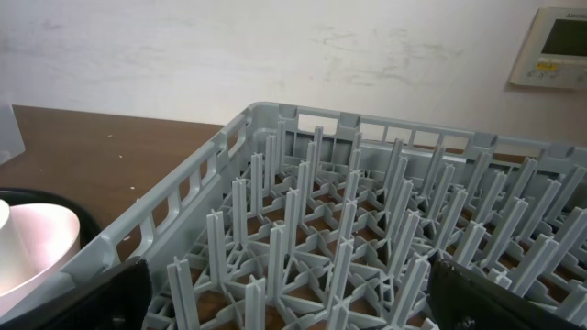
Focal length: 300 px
**Question:** Can you tell me the distance from the gripper's fingers to the grey rack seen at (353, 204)? Measure in centimetres.
**Answer:** 17.8

